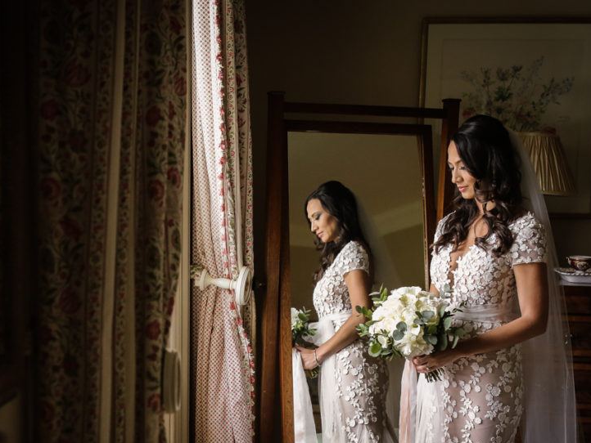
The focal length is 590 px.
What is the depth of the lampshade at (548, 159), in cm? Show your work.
Opposite edges: (535, 131), (564, 195)
True size ≈ 31.7 cm
Size in the image = √((564 − 535)² + (195 − 131)²) = 70 px
Depth = focal length × true size / size in the image = 590 × 31.7 / 70 = 267.2 cm
